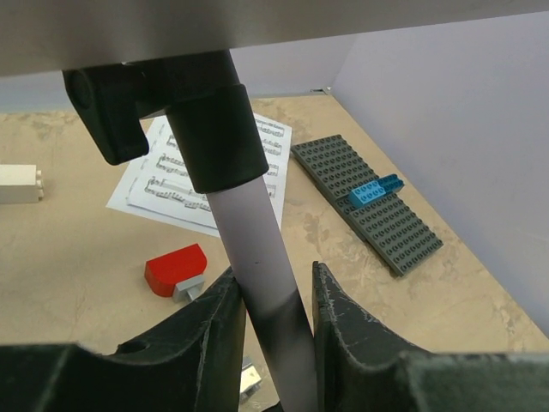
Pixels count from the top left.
the spot at (213, 160) vs the spot at (292, 138) closest: spot at (213, 160)
the blue brick at (373, 192) distance from viewpoint (cm): 62.6
farthest of the spot at (323, 232) and the spot at (161, 75): spot at (323, 232)
